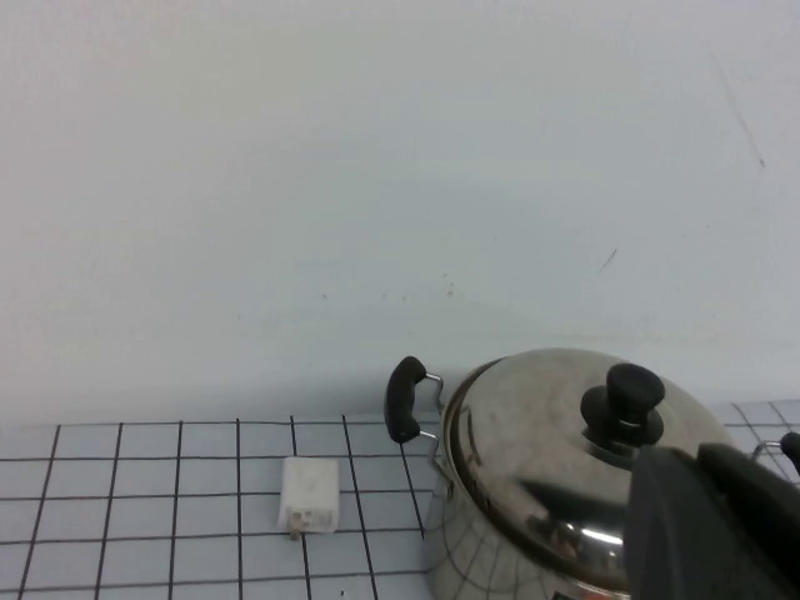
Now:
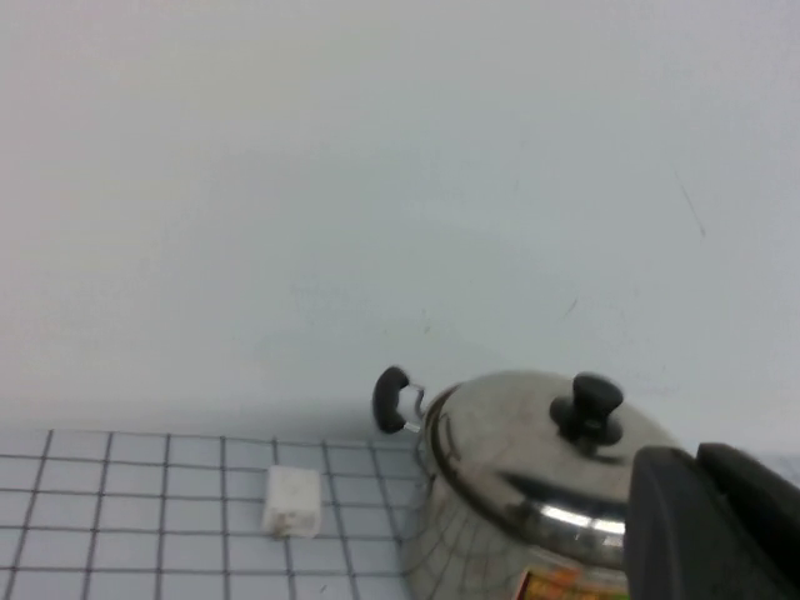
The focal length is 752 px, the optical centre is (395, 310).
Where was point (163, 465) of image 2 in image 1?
[175, 458]
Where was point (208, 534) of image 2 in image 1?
[222, 536]
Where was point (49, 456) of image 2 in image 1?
[56, 457]
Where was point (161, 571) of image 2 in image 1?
[173, 584]
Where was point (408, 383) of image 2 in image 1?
[424, 375]
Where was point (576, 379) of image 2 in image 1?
[611, 373]
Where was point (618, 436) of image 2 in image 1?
[659, 434]
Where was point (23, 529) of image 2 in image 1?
[30, 543]
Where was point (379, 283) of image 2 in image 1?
[391, 254]
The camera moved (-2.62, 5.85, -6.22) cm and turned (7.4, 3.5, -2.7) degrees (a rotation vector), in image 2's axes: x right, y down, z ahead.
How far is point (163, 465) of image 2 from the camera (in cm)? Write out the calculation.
Match in image 1: (175, 458)
Lens distortion: small
Without the rotation = (175, 458) rotated by (-7.4, -3.5, 2.7) degrees = (106, 554)
Shift in y = 554 − 465 = 89 px
Pixels from centre = 554 − 310 = 244 px
Depth = (focal length × move down − pixels from centre × move ahead) / shift = (752 × 5.85 − 244 × (-6.22)) / 89 = (4399.2 − (-1517.68)) / 89 = 5916.88 / 89 = 66.5 cm
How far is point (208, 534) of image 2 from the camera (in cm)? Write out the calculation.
Match in image 1: (222, 536)
Lens distortion: small
Without the rotation = (222, 536) rotated by (-7.4, -3.5, 2.7) degrees = (149, 641)
Shift in y = 641 − 534 = 107 px
Pixels from centre = 641 − 310 = 331 px
Depth = (focal length × move down − pixels from centre × move ahead) / shift = (752 × 5.85 − 331 × (-6.22)) / 107 = (4399.2 − (-2058.82)) / 107 = 6458.02 / 107 = 60.4 cm
